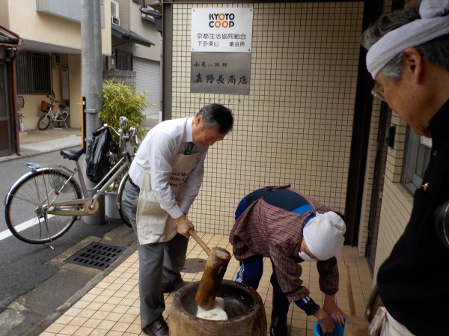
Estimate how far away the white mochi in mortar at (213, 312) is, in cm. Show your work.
Opposite edges: (195, 315), (227, 315)
Physical size ≈ 20.4 cm
Size in pixels = 227 − 195 = 32 px
Focal length ≈ 390 px
Depth = focal length × physical size / size in pixels = 390 × 20.4 / 32 = 248.6 cm
